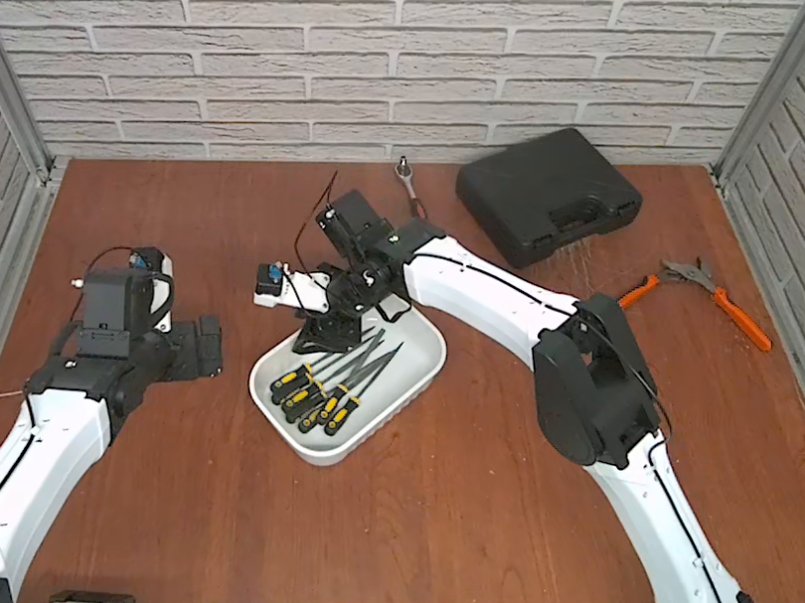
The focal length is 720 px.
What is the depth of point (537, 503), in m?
0.876
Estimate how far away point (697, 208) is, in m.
1.181
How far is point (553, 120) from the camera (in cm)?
120.8
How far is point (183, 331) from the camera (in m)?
0.776
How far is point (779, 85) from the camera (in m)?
1.097
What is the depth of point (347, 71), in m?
1.130
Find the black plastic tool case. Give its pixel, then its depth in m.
(534, 200), 1.139 m
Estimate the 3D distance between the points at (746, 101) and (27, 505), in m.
1.165
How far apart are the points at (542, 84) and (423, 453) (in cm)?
60.8
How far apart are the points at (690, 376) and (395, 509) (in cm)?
45.2
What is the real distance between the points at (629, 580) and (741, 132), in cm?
74.9
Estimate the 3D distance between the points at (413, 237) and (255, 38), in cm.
48.7
